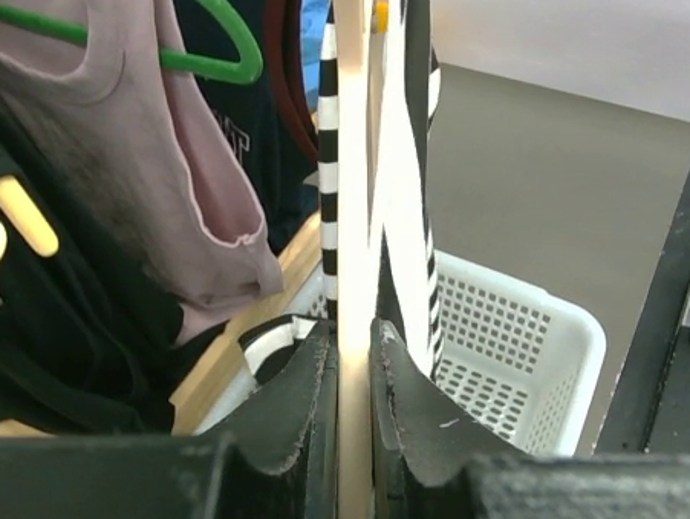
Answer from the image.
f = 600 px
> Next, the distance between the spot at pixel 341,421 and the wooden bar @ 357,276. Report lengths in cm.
About 3.1 cm.
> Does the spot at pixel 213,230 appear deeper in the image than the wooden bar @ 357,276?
yep
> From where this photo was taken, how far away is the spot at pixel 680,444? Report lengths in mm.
The depth is 539 mm.
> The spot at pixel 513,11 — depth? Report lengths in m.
0.871 m or so.
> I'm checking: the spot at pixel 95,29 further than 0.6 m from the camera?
nope
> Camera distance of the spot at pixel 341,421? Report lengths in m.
It's about 0.111 m away.
